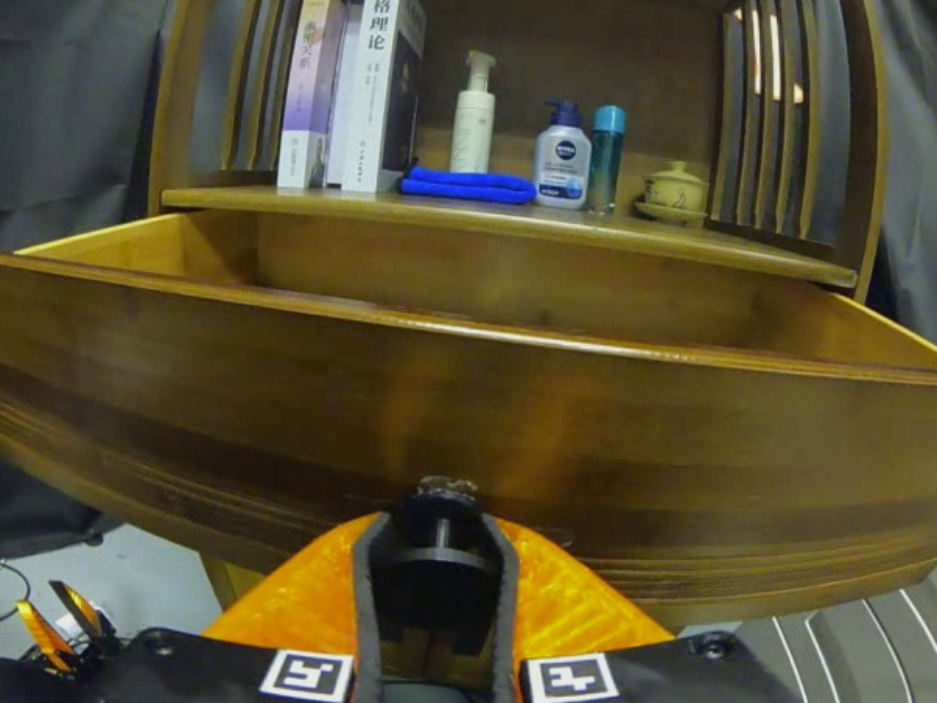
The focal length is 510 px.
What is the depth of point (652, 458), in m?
0.129
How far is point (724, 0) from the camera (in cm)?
38.9
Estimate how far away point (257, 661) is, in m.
0.064
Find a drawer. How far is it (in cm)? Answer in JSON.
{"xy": [240, 364], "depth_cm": 13.5}
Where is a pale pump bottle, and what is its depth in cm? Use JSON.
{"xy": [475, 100], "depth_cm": 39.8}
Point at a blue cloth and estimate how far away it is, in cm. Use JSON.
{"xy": [455, 185], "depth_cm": 37.4}
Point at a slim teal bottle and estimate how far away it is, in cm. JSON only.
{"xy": [606, 185], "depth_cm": 41.1}
